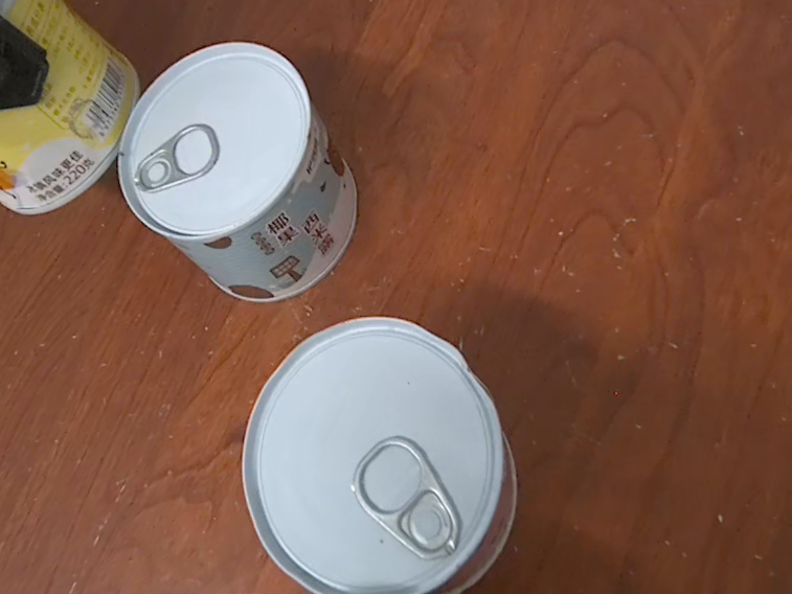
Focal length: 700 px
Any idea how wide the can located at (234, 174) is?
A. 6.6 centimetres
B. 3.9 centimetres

A

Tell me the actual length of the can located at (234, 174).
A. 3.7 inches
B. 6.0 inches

A

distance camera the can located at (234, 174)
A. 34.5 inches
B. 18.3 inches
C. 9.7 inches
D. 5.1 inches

C

